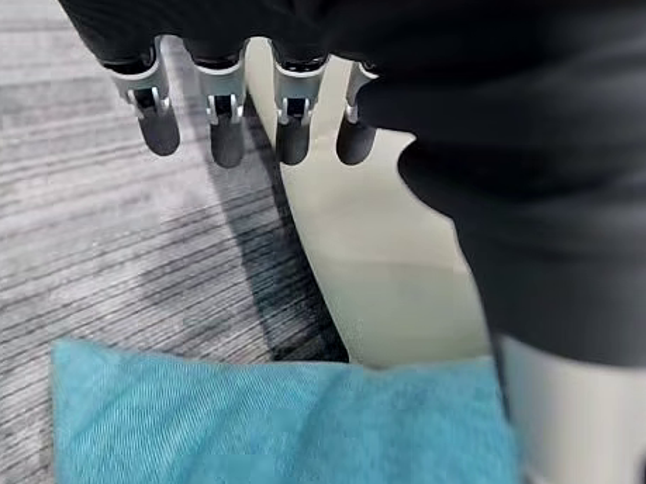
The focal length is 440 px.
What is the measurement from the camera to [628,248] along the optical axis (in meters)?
0.056

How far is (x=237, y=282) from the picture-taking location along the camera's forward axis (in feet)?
1.119

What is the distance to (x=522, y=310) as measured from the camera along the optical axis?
0.222 feet

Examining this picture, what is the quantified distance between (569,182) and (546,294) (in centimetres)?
1.7

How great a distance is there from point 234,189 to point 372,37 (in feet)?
0.992

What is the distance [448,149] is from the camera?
67 mm

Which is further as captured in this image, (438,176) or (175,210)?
(175,210)

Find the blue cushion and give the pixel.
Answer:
(275, 446)

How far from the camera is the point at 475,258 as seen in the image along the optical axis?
0.233ft

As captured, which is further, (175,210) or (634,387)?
(175,210)

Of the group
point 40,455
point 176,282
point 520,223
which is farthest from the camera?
point 176,282

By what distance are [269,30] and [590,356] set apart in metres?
0.090

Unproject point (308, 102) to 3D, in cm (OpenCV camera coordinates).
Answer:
(-0.5, -5.2, 16.3)

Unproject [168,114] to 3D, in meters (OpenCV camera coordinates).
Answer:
(-0.057, -0.047, 0.157)

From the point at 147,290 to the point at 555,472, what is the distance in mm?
273

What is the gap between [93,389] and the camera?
238 mm

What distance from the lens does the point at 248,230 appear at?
0.354 meters

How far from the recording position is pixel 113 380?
0.792 ft
